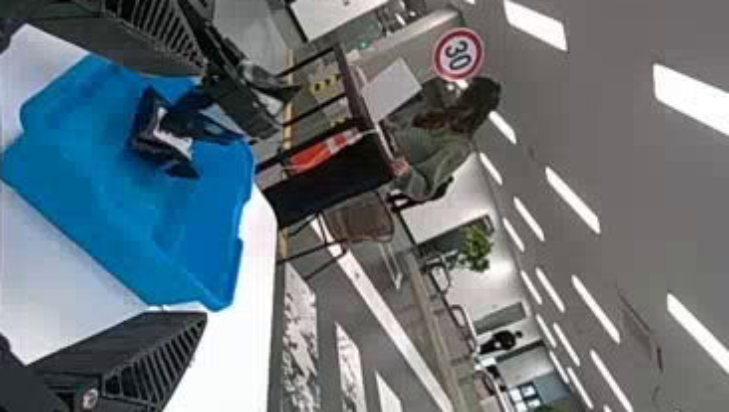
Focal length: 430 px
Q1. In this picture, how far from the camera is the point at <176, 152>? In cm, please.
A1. 51.0 cm.

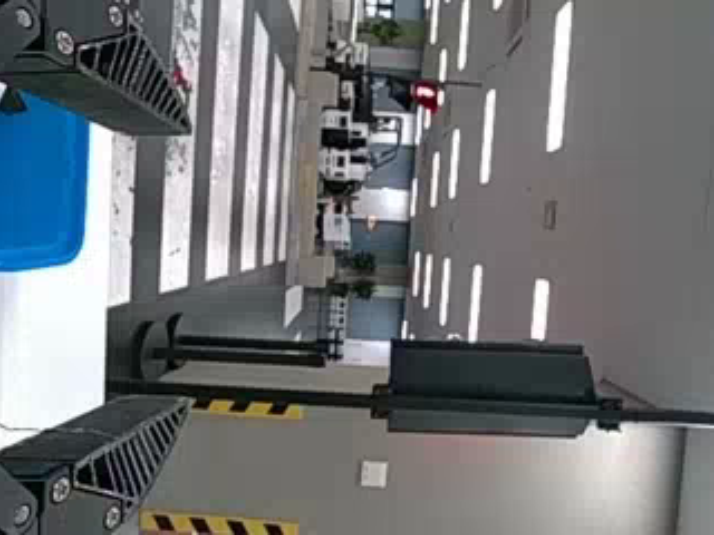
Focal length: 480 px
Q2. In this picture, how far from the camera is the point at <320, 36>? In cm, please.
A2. 691.0 cm.

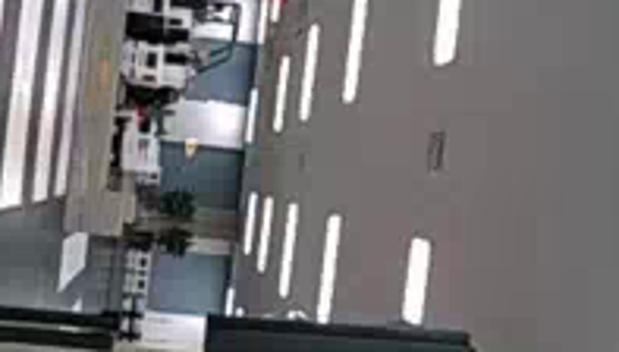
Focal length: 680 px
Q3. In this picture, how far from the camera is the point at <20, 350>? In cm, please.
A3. 258.6 cm.

